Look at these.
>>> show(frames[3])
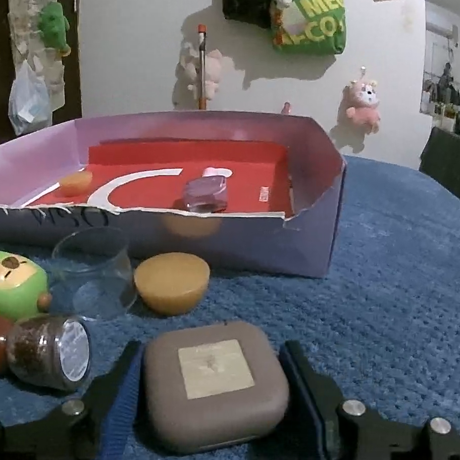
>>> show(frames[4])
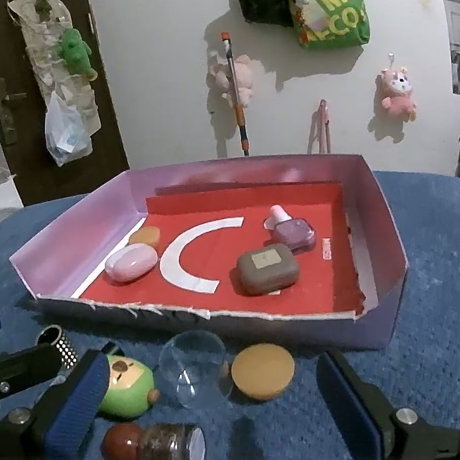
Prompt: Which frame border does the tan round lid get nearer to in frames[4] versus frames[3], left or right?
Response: right

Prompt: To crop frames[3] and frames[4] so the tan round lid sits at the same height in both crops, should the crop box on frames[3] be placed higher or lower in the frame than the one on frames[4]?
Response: higher

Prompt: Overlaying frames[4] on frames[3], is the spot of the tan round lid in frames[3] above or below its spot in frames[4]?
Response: above

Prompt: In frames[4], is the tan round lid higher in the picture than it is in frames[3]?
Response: no

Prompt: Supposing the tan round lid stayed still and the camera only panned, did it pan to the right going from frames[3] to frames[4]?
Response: no

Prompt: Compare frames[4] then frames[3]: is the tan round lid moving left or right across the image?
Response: left

